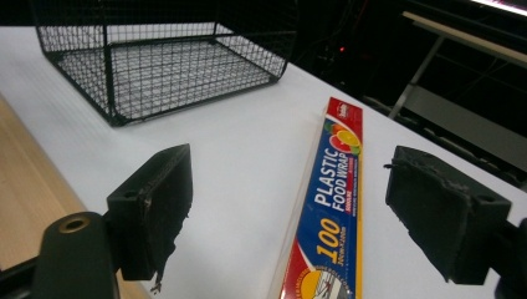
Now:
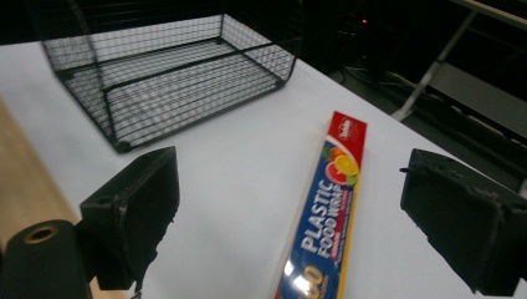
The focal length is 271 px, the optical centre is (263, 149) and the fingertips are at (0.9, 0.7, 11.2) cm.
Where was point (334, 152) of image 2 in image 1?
[336, 127]
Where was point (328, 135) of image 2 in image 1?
[327, 114]
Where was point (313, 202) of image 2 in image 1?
[321, 165]
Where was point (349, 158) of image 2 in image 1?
[351, 133]
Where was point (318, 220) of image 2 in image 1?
[328, 180]
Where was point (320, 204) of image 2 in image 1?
[328, 167]
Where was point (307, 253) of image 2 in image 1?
[321, 207]
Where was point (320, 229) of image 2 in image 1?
[331, 188]
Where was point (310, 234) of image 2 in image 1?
[321, 192]
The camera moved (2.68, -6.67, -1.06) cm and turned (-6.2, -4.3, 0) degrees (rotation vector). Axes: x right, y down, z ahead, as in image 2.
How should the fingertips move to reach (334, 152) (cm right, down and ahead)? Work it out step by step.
Same point in image 1: (336, 127)
Lens distortion: small
With the camera's turn undone = (336, 127) rotated by (6.2, 4.3, 0) degrees = (360, 96)
Disparity in y = 96 − 152 = -56 px
Pixels from centre = 96 − 149 = -53 px
Depth = (focal length × move down − pixels from centre × move ahead) / disparity = (271 × (-6.67) − (-53) × (-1.06)) / (-56) = (-1807.57 − 56.18) / (-56) = -1863.75 / (-56) = 33.3 cm
Right of the camera ≈ 8.9 cm
Down from the camera ≈ 0.4 cm
Offset = (right, down, depth) − fingertips = (8.9, 0.4, 33.3) − (0.9, 0.7, 11.2) = (8.0, -0.3, 22.1) cm
Is that point where the fingertips would close? no
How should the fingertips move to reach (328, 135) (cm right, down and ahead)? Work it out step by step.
Same point in image 1: (327, 114)
Lens distortion: small
With the camera's turn undone = (327, 114) rotated by (6.2, 4.3, 0) degrees = (350, 83)
Disparity in y = 83 − 135 = -52 px
Pixels from centre = 83 − 149 = -66 px
Depth = (focal length × move down − pixels from centre × move ahead) / disparity = (271 × (-6.67) − (-66) × (-1.06)) / (-52) = (-1807.57 − 69.96) / (-52) = -1877.53 / (-52) = 36.1 cm
Right of the camera = (x − centre x) × depth / focal length = (328 − 263) × 36.1 / 271 = 8.7 cm
Down from the camera = (y − centre y) × depth / focal length = (135 − 149) × 36.1 / 271 = -1.9 cm
Offset = (right, down, depth) − fingertips = (8.7, -1.9, 36.1) − (0.9, 0.7, 11.2) = (7.8, -2.6, 24.9) cm
Is that point where the fingertips would close? no
